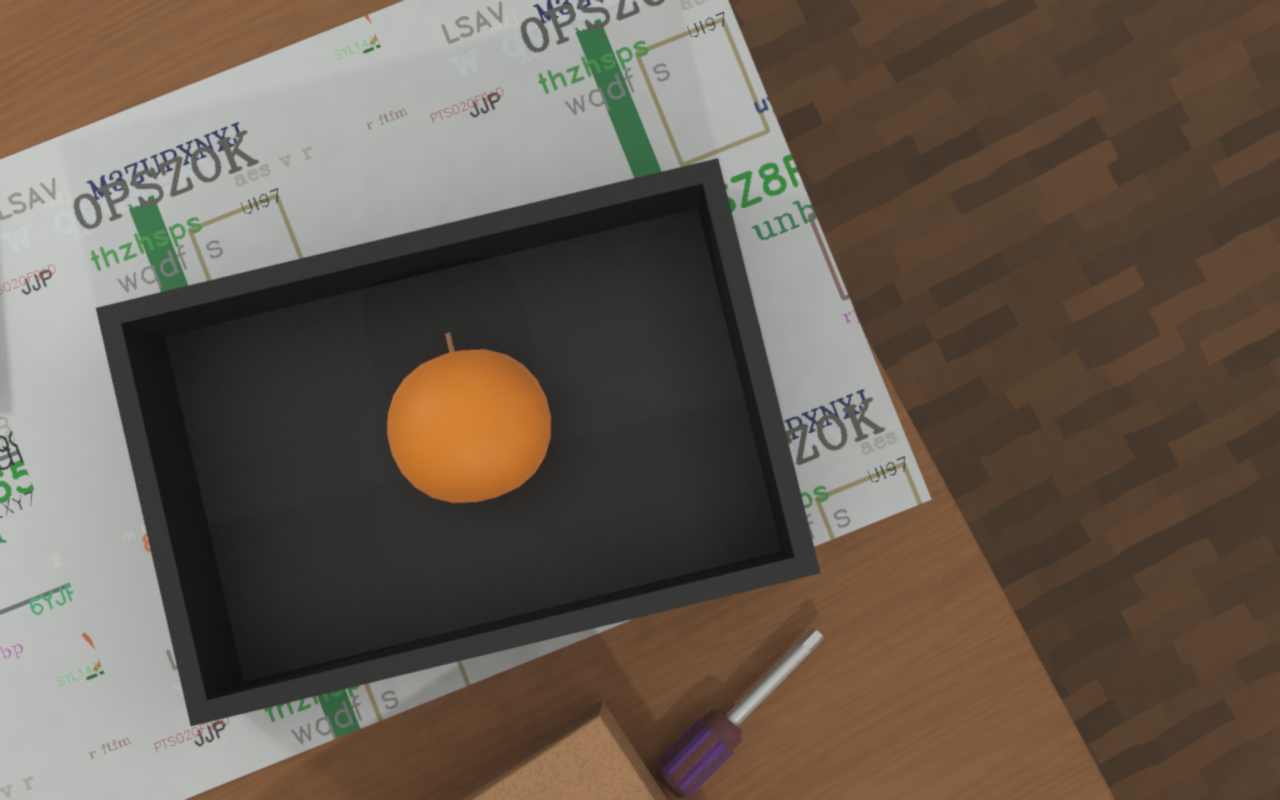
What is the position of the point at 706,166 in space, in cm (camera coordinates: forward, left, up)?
(78.1, -3.1, 11.0)

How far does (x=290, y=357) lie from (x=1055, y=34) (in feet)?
3.71

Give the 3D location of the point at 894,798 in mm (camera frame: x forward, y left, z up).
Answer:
(842, -129, -202)

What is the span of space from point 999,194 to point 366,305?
1.02 metres

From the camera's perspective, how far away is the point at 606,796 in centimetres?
78.5

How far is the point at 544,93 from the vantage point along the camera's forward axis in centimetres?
85.8

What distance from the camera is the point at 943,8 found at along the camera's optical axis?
5.678 ft

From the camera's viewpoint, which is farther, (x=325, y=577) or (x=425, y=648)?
(x=325, y=577)

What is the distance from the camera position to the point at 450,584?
0.84 meters

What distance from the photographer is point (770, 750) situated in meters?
0.84

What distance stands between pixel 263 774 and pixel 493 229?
0.30 metres

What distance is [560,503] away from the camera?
84.5 cm

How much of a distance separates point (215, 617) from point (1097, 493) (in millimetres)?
1118

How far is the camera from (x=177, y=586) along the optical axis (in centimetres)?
77.2

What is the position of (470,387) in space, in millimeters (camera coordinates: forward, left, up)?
(773, 79, 6)

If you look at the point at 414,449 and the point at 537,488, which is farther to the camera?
the point at 537,488

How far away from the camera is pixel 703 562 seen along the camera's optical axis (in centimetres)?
84.3

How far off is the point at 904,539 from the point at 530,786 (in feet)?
0.74

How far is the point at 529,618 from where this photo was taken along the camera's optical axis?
79.5cm

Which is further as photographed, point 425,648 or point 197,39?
point 197,39

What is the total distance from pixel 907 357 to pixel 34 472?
104.6 centimetres
